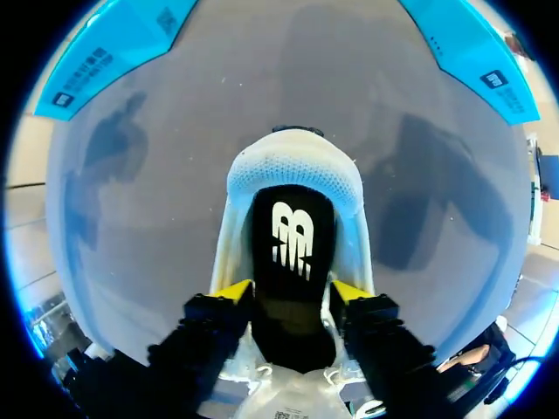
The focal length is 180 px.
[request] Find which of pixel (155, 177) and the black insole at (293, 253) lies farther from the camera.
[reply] pixel (155, 177)
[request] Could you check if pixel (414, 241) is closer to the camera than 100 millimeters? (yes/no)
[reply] no
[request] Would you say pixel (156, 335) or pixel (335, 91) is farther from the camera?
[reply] pixel (156, 335)
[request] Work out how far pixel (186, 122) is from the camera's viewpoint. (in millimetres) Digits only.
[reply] 151
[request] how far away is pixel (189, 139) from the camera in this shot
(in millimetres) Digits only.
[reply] 153
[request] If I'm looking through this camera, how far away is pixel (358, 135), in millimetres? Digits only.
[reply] 161
